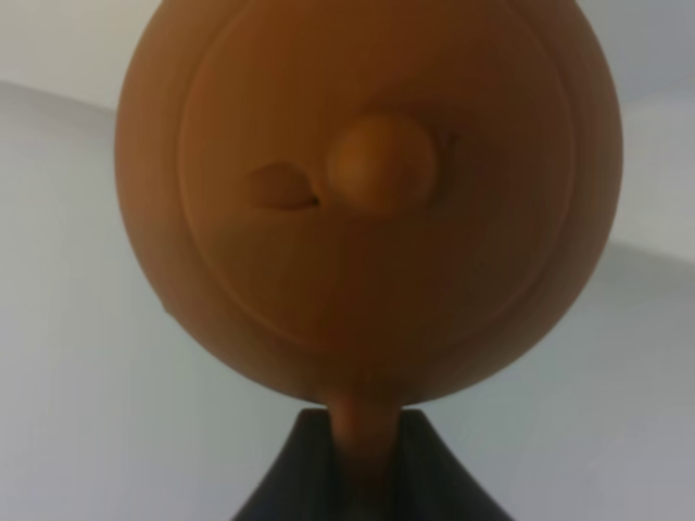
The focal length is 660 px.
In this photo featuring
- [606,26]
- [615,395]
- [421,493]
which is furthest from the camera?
[615,395]

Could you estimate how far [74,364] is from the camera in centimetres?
34.1

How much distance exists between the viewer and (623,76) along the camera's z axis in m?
0.225

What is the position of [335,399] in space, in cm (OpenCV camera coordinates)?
(-0.3, 2.0, 10.0)

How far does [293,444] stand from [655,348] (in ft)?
0.830

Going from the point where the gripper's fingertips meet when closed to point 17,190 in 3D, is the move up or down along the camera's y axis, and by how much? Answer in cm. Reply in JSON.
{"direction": "up", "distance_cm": 6.7}

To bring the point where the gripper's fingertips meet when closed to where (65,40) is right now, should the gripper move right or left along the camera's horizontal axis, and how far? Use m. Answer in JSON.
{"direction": "left", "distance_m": 0.131}

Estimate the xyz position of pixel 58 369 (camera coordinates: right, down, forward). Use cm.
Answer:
(-15.2, 5.4, 34.2)

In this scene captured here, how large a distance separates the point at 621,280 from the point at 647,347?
0.033 meters

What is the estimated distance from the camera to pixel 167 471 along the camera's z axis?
0.341 metres

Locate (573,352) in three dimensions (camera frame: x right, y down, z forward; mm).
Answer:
(105, 42, 316)

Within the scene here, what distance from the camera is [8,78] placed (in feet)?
1.062

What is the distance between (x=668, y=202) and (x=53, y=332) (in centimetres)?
30.0

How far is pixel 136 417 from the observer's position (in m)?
0.340

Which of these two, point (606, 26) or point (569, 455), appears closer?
point (606, 26)

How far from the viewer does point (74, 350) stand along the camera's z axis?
0.340m

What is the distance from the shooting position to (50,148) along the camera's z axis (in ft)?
1.072

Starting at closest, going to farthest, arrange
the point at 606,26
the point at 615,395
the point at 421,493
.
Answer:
the point at 421,493 → the point at 606,26 → the point at 615,395

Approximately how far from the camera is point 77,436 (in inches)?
13.55

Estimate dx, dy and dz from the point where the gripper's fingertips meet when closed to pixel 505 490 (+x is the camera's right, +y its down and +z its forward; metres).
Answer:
(0.071, 0.080, 0.199)

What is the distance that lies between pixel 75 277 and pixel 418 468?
284 mm

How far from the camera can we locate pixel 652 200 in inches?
11.24

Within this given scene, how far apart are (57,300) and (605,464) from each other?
280 mm

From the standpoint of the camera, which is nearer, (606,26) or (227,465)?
(606,26)

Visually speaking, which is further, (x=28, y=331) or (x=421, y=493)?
(x=28, y=331)

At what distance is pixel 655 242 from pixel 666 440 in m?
0.090

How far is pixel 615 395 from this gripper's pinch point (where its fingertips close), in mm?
223
